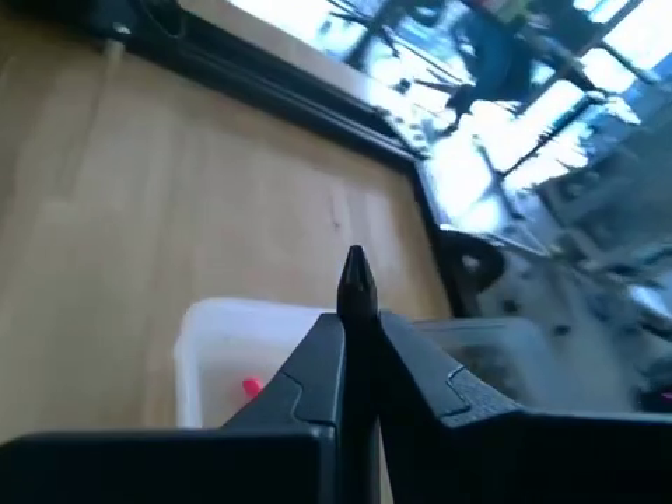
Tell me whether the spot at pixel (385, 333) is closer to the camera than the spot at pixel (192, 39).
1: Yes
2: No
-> 1
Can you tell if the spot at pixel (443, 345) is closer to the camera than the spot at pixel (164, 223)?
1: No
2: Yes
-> 1
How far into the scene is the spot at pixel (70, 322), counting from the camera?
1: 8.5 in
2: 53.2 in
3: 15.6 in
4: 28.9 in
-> 1
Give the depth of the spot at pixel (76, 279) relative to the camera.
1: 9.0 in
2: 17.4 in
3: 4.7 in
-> 1
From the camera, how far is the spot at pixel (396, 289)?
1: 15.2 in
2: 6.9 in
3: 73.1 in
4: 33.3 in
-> 1
